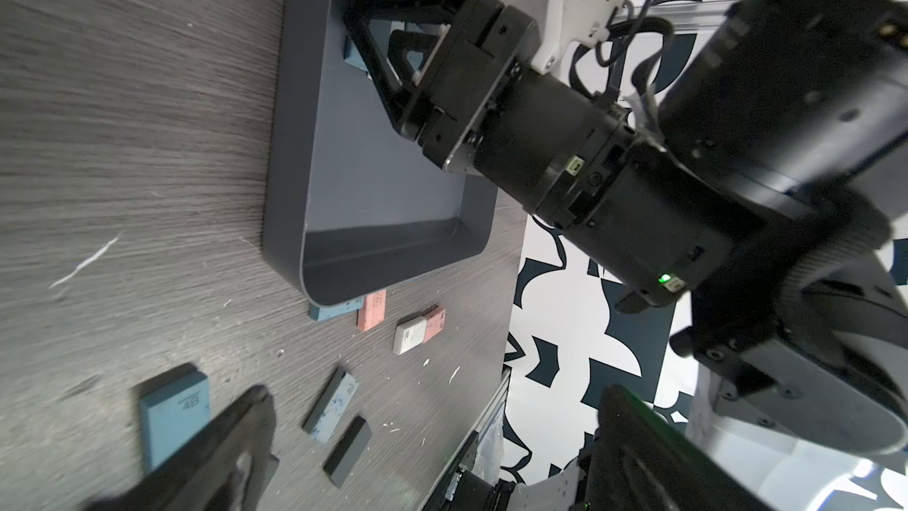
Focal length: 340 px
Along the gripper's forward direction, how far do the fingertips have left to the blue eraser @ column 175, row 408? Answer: around 4cm
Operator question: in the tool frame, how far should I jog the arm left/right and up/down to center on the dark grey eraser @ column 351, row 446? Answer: left 7cm, then down 20cm
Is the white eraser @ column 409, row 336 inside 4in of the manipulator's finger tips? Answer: no
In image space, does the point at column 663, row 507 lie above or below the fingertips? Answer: below
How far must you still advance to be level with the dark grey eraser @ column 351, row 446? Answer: around 11cm
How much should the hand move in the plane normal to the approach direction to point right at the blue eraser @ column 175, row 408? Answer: left 12cm, then down 6cm
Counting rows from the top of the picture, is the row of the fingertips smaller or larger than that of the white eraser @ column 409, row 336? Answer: larger
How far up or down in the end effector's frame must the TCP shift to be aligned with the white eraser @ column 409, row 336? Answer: down 17cm
